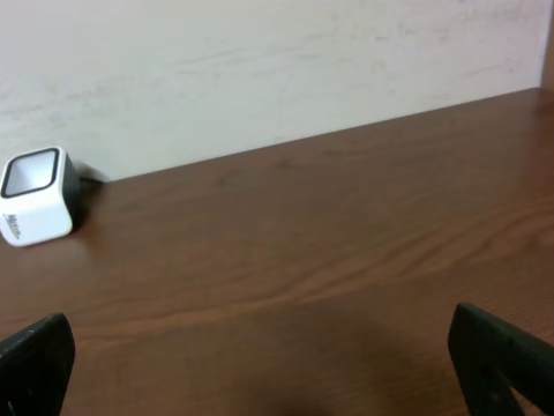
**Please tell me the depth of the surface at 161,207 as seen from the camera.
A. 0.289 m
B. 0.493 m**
B.

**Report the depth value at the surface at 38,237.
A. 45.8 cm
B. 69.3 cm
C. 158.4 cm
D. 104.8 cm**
A.

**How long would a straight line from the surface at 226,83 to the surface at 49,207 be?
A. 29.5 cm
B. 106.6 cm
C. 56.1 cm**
A.

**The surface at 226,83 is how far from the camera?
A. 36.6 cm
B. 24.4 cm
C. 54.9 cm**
C.

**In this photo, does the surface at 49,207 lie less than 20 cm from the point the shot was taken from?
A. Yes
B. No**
B.

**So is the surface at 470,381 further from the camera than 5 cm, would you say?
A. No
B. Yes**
B.

